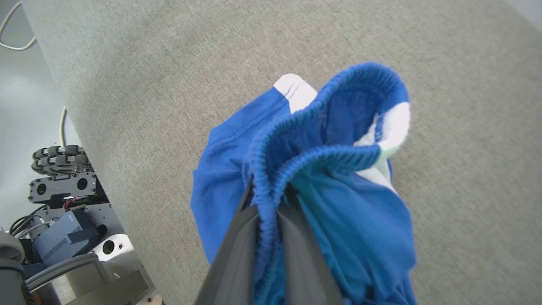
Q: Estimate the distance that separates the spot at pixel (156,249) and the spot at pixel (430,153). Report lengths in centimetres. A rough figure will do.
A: 26 centimetres.
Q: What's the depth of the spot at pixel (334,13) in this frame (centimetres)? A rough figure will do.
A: 20 centimetres.
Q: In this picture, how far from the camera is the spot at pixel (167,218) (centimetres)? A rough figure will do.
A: 19 centimetres.
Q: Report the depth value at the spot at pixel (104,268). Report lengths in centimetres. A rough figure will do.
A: 33 centimetres.
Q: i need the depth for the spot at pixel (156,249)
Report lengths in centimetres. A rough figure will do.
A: 20 centimetres.
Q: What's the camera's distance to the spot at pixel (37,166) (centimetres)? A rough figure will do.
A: 39 centimetres.
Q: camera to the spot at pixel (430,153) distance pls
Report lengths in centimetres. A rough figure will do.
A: 17 centimetres.
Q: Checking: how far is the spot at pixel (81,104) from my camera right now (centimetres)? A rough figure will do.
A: 24 centimetres.
